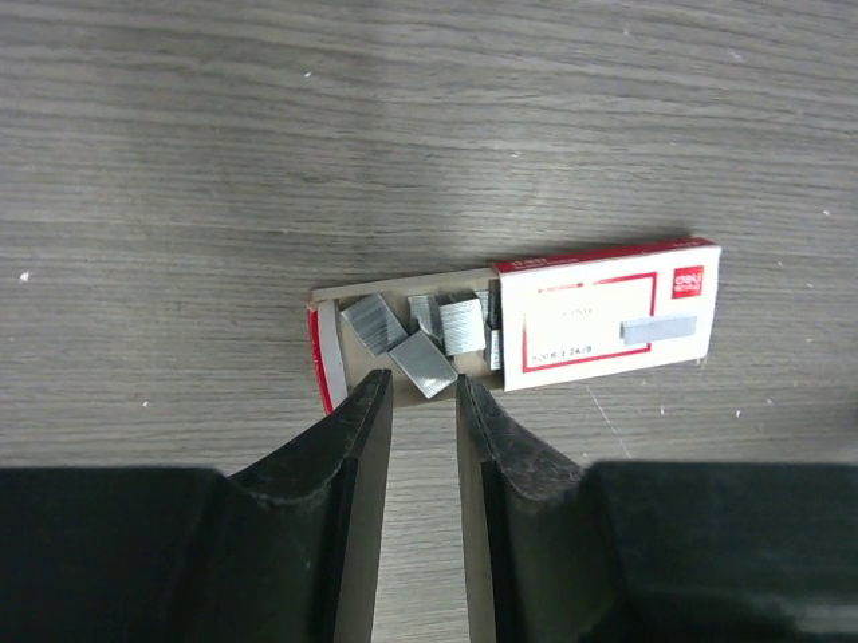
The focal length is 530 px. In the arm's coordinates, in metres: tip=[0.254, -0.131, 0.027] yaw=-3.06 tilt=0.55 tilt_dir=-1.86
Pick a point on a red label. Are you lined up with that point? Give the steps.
Red label: pixel (687, 277)
Spot straight below the gripper: (414, 368)
Offset right in the image ≈ 0.082 m
Offset up in the image ≈ 0.027 m
Image right, in the arm's axes = (cos(yaw), sin(yaw)) = (cos(-3.06), sin(-3.06)) = (-0.997, -0.082)
Image up, in the arm's axes = (-sin(yaw), cos(yaw)) = (0.082, -0.997)
Move = offset right × image right + offset up × image up = 0.082 × (-0.997, -0.082) + 0.027 × (0.082, -0.997) = (-0.080, -0.034) m
New position = tip + move = (0.254, -0.131) + (-0.080, -0.034) = (0.174, -0.165) m
Length of the move = √((-0.080)² + (-0.034)²) = 0.087 m
Lined up (within 0.02 m)? 0.087 ≥ 0.02, so no
